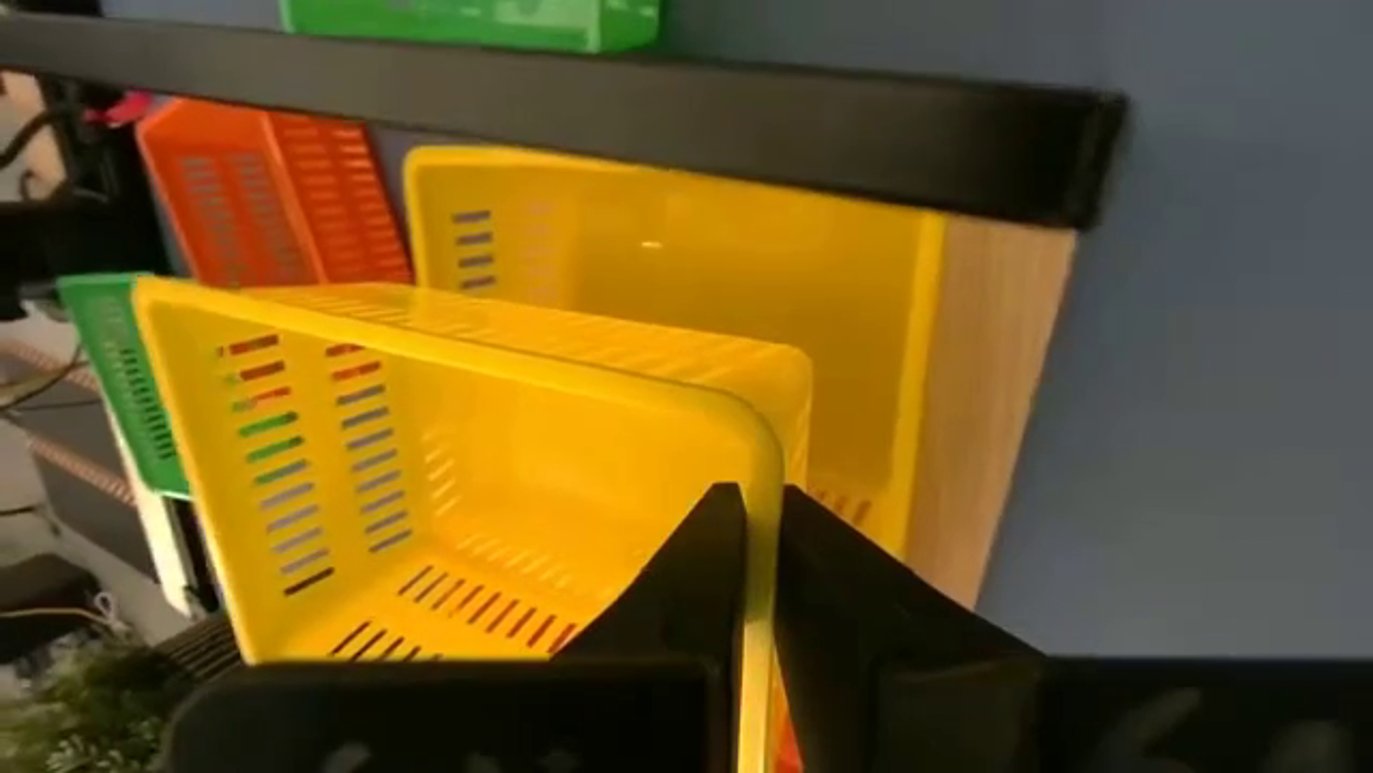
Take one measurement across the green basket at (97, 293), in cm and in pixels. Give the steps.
Real size ≈ 13.8 cm
Edges: (95, 276), (147, 485)
Size in the image = √((147 − 95)² + (485 − 276)²) = 215 px
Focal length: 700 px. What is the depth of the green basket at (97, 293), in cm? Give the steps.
Depth = focal length × real size ÷ size in the image = 700 × 13.8 ÷ 215 = 44.9 cm
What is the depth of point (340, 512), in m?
0.189
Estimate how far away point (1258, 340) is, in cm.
19.5
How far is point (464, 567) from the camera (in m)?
0.203
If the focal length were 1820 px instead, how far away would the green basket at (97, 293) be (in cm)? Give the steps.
Depth = focal length × real size ÷ size in the image = 1820 × 13.8 ÷ 215 = 116.8 cm
